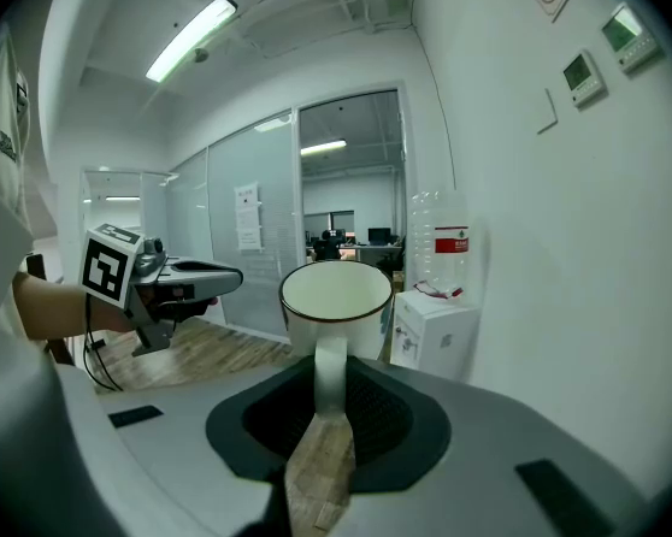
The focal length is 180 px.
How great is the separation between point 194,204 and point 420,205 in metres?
2.604

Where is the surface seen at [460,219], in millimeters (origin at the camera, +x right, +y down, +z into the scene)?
(486, -189, 619)

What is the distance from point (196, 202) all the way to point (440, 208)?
8.595 ft

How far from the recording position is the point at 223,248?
1.901 m

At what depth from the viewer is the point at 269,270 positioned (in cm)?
175.9

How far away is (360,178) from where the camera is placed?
4728mm

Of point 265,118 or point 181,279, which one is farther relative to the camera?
point 265,118

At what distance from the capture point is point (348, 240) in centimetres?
518.5

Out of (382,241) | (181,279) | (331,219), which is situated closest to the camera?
(181,279)

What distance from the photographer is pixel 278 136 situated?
1434 mm

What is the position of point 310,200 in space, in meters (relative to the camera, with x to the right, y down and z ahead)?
(-0.779, -2.065, 5.275)

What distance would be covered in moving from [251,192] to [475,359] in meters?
2.122

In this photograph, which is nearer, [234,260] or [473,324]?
[473,324]

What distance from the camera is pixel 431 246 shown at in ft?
2.213

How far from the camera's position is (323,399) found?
90mm

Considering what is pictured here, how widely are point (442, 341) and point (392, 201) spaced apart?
4610 millimetres

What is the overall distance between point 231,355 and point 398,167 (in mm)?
5227

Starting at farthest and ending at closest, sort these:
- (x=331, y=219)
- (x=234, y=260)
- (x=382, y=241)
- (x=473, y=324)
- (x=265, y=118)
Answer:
(x=331, y=219), (x=382, y=241), (x=234, y=260), (x=265, y=118), (x=473, y=324)

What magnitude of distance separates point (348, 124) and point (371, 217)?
2.409 meters

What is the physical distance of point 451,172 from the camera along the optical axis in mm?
962

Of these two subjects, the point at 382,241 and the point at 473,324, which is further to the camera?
the point at 382,241

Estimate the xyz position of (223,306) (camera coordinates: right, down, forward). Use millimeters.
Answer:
(-1465, 499, 2115)

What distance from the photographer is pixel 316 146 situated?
10.422 feet
